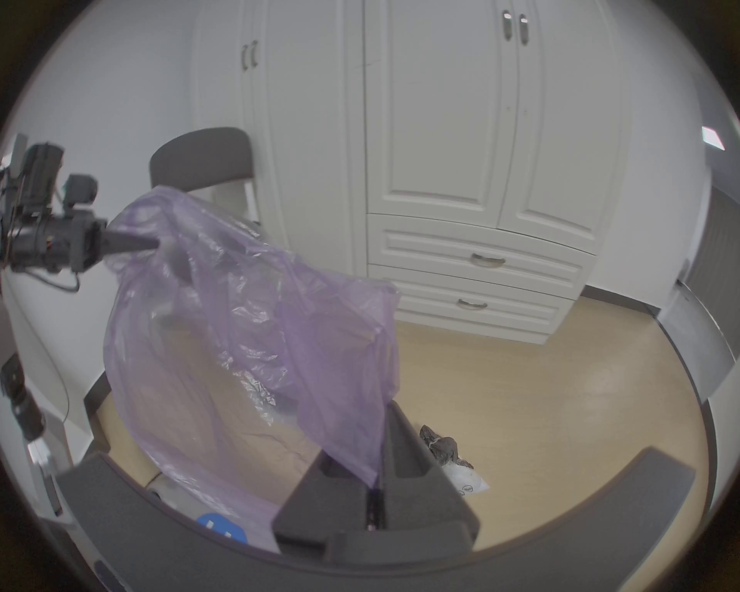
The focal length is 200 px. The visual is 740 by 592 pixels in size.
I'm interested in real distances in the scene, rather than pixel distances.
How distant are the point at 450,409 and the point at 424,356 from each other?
0.210m

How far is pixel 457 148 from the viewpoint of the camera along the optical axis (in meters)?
0.423

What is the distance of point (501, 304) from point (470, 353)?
0.713ft

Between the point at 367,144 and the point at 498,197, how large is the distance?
392 millimetres

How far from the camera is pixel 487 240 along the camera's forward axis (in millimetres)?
539

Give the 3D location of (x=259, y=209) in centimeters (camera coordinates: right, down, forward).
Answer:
(-44.1, -35.1, 69.9)

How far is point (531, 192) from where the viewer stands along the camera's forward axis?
0.420m

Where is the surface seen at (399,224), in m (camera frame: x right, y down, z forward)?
(0.092, -0.225, 0.597)

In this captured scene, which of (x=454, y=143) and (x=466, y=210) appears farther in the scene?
(x=466, y=210)

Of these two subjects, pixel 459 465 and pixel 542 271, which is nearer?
pixel 459 465

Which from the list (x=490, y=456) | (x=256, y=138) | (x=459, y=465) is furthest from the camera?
(x=256, y=138)

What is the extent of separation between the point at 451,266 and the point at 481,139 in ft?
1.271

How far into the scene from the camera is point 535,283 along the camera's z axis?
55.9 centimetres

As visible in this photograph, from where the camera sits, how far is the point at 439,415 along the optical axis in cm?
52.3

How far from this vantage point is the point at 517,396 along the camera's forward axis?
1.768ft

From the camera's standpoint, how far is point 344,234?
673mm

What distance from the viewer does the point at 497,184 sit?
443mm

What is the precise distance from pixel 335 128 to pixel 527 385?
41.13 inches

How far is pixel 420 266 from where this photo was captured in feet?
2.181

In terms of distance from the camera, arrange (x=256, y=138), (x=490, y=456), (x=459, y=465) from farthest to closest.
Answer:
(x=256, y=138) → (x=490, y=456) → (x=459, y=465)

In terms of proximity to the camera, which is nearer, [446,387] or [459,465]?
[459,465]

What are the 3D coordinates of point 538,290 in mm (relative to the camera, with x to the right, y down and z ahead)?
(583, -24, 567)

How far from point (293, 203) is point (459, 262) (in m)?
0.607
